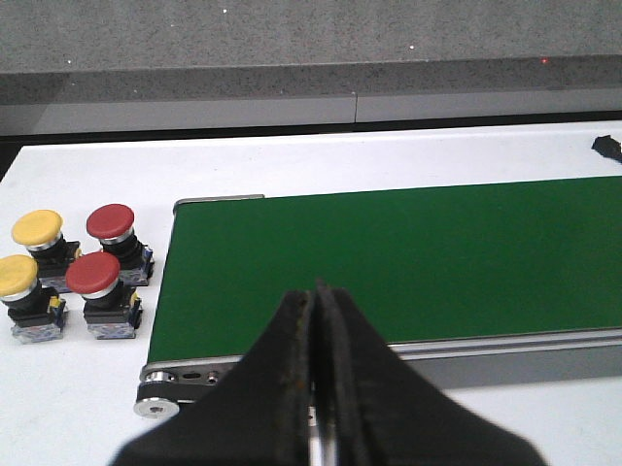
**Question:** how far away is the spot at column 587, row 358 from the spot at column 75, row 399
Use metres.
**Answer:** roughly 0.385 metres

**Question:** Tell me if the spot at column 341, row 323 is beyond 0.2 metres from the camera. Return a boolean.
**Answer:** false

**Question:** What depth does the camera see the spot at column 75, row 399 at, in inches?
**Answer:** Depth: 14.2 inches.

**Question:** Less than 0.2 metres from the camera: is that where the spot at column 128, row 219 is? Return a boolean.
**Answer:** false

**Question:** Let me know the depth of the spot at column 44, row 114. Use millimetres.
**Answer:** Close to 573 millimetres.

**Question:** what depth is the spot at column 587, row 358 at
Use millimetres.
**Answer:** It's roughly 358 millimetres from the lens.

